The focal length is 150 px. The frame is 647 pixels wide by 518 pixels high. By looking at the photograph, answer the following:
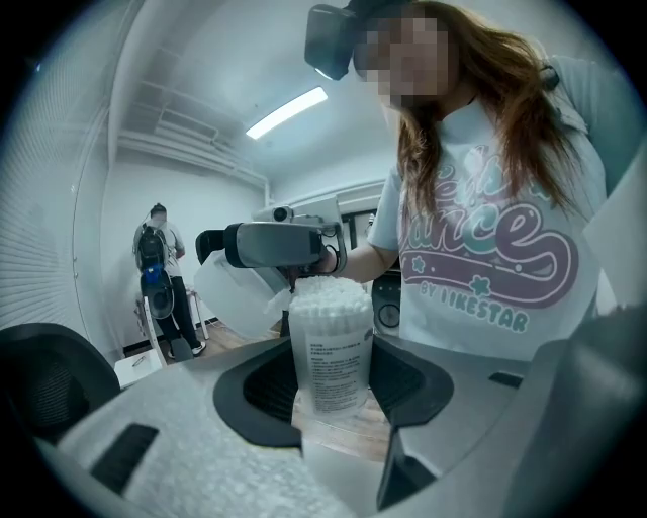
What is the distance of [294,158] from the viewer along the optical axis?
295.8 centimetres

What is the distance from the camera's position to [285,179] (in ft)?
10.197

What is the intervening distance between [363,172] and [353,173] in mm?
187

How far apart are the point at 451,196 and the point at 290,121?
3.006 meters

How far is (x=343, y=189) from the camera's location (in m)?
2.416

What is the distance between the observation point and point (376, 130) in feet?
7.504

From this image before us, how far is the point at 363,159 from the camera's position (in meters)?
2.462

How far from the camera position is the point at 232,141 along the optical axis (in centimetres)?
201.3

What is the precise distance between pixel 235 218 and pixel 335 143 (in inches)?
97.59

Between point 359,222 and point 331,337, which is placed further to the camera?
point 359,222

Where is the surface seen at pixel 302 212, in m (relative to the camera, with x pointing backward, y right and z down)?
(-0.185, -0.032, -0.059)

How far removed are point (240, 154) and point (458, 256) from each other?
3396mm

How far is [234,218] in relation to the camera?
265.6cm

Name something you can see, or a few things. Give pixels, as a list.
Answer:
- translucent white lid [230,295]
- clear cotton swab container [330,349]

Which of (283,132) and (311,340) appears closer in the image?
(311,340)

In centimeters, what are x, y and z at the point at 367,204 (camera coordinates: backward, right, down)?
(-272.4, 73.1, -104.0)

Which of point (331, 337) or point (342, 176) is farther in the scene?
point (342, 176)

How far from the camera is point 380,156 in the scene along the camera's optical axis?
2336mm
